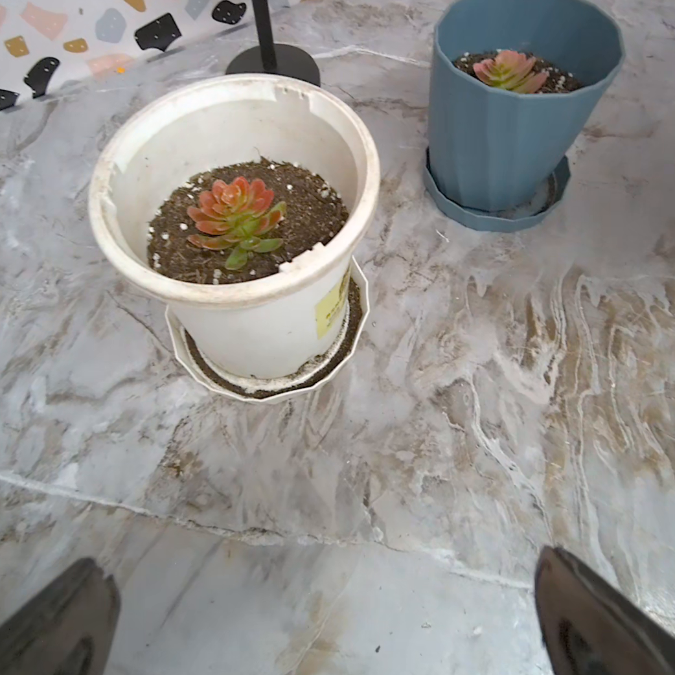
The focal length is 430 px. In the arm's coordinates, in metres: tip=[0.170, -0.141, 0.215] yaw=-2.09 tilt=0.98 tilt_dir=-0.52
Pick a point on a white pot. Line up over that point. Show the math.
White pot: at (265, 323)
Where the gripper would land: (326, 585)
Offset right in the image ≈ -0.036 m
Offset up in the image ≈ 0.127 m
Image right, in the arm's axes = (cos(yaw), sin(yaw)) = (cos(-2.09), sin(-2.09)) = (-0.496, -0.868)
Image up, in the arm's axes = (-sin(yaw), cos(yaw)) = (0.868, -0.496)
Move = offset right * image right + offset up * image up = -0.036 * (-0.496, -0.868) + 0.127 * (0.868, -0.496) = (0.128, -0.032) m
New position = tip + move = (0.170, -0.141) + (0.128, -0.032) = (0.298, -0.173) m
Length of the move = sqrt(0.128^2 + (-0.032)^2) = 0.132 m
Lined up already (within 0.02 m)? 0.132 >= 0.02, so no
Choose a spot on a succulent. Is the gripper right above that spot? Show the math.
Succulent: at (235, 212)
Where the gripper would land: (326, 585)
Offset right in the image ≈ -0.055 m
Offset up in the image ≈ 0.190 m
Image right, in the arm's axes = (cos(yaw), sin(yaw)) = (cos(-2.09), sin(-2.09)) = (-0.496, -0.868)
Image up, in the arm's axes = (-sin(yaw), cos(yaw)) = (0.868, -0.496)
Move = offset right * image right + offset up * image up = -0.055 * (-0.496, -0.868) + 0.190 * (0.868, -0.496) = (0.192, -0.047) m
New position = tip + move = (0.170, -0.141) + (0.192, -0.047) = (0.362, -0.188) m
Length of the move = sqrt(0.192^2 + (-0.047)^2) = 0.198 m
Lined up (within 0.02 m)? 0.198 >= 0.02, so no
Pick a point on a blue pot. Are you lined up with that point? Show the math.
Blue pot: at (503, 137)
Where the gripper would land: (326, 585)
Offset right in the image ≈ 0.133 m
Offset up in the image ≈ 0.269 m
Image right, in the arm's axes = (cos(yaw), sin(yaw)) = (cos(-2.09), sin(-2.09)) = (-0.496, -0.868)
Image up, in the arm's axes = (-sin(yaw), cos(yaw)) = (0.868, -0.496)
Move = offset right * image right + offset up * image up = 0.133 * (-0.496, -0.868) + 0.269 * (0.868, -0.496) = (0.168, -0.249) m
New position = tip + move = (0.170, -0.141) + (0.168, -0.249) = (0.338, -0.390) m
Length of the move = sqrt(0.168^2 + (-0.249)^2) = 0.300 m
Lined up (within 0.02 m)? 0.300 >= 0.02, so no
